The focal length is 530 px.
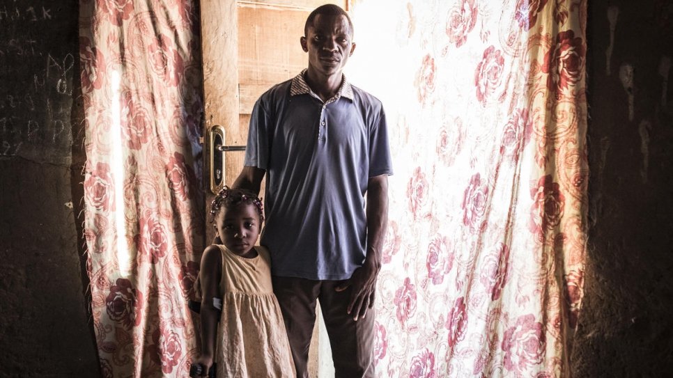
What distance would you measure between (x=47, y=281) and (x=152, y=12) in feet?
3.77

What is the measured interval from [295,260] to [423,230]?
30.3 inches

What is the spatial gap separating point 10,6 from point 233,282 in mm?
1424

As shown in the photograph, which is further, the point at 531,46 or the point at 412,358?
the point at 412,358

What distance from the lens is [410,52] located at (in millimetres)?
2227

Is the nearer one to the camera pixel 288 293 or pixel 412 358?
pixel 288 293

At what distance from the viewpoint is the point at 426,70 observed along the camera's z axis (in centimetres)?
218

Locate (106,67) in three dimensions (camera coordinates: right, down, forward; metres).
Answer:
(-0.90, -0.47, 2.05)

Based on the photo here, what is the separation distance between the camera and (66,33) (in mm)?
2055

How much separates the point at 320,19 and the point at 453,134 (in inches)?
31.2

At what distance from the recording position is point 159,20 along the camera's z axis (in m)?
2.11

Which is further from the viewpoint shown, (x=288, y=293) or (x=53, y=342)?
(x=53, y=342)

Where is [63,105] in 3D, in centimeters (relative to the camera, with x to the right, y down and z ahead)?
(-107, -33, 207)

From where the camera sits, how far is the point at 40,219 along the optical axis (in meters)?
2.07

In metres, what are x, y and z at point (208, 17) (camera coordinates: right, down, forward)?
(-0.53, -0.71, 2.18)

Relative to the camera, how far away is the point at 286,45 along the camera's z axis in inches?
93.0

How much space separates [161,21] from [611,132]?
5.68ft

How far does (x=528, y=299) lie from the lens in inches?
77.0

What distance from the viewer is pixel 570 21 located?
1.79 metres

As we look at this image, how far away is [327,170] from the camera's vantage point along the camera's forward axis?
164 cm

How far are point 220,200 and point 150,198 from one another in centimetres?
72
